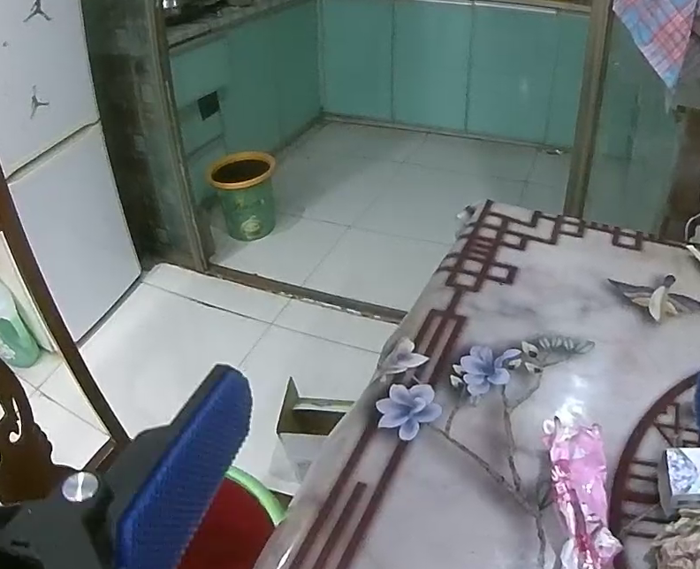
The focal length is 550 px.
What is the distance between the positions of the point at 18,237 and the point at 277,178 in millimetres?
1923

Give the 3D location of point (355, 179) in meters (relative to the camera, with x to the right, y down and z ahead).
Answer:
(0.021, -0.470, 2.421)

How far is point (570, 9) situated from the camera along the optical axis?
205.8 centimetres

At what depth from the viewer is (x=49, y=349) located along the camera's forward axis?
5.364ft

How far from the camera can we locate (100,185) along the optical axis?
5.444 feet

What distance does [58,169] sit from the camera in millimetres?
1473

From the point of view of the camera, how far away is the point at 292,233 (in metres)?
2.111

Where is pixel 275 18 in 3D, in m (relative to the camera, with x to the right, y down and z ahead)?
(-0.389, -1.186, 2.268)

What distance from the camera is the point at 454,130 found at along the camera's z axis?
2.697 metres

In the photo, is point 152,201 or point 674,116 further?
point 152,201

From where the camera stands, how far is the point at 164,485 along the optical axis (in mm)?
88

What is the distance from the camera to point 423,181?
2345mm

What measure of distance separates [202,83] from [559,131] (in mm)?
1681

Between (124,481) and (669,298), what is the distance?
64.3 centimetres

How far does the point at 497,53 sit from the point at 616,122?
147.4 cm

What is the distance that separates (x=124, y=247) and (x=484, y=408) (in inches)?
65.21

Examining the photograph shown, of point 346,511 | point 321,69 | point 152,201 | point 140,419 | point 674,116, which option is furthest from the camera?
point 321,69

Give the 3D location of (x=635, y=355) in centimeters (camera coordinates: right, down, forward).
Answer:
(29.4, 8.2, 51.3)

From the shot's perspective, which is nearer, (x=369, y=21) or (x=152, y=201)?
(x=152, y=201)

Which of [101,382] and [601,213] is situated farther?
[101,382]

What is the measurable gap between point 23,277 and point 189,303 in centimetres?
119.2

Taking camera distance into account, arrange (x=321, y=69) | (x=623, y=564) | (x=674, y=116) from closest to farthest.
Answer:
(x=623, y=564) → (x=674, y=116) → (x=321, y=69)

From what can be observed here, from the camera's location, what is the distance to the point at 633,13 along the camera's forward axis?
2.741 feet
